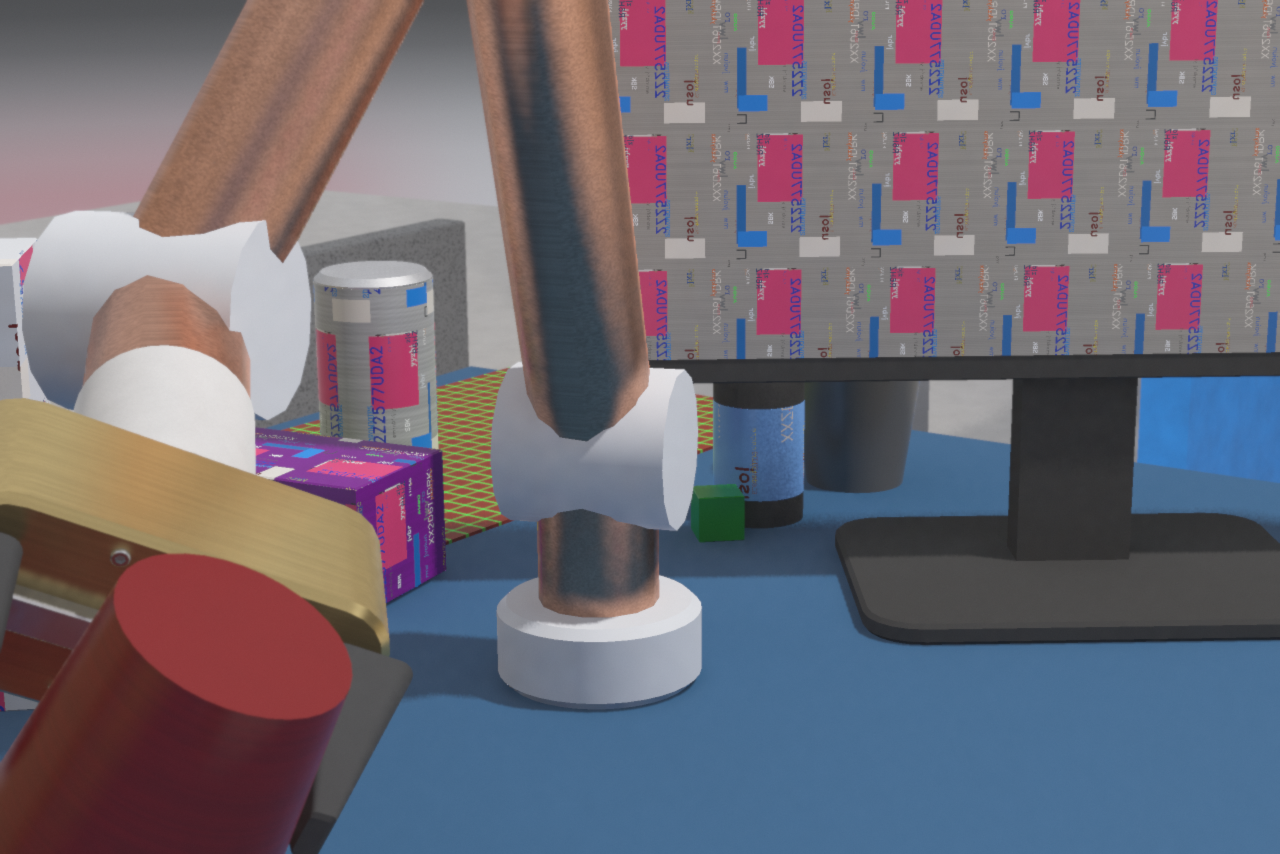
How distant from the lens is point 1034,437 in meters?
1.027

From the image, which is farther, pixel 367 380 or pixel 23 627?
pixel 367 380

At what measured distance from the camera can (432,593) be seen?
3.392 ft

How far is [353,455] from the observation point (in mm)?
1035

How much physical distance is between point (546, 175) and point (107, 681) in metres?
0.379

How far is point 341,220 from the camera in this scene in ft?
21.455

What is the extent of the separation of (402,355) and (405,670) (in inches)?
24.62

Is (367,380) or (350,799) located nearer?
(350,799)

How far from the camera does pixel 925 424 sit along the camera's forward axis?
3487 mm

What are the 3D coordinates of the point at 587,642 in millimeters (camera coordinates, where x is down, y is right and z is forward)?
(88, -21, 876)

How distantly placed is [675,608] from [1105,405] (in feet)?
0.838

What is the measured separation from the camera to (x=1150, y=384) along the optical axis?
2.468 m

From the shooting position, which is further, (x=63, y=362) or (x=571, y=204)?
(x=571, y=204)

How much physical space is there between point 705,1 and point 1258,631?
0.375 meters

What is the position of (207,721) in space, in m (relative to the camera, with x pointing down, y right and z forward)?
(0.062, -0.091, 0.452)

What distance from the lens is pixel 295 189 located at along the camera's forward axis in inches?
27.60

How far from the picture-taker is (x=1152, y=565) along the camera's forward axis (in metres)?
1.034
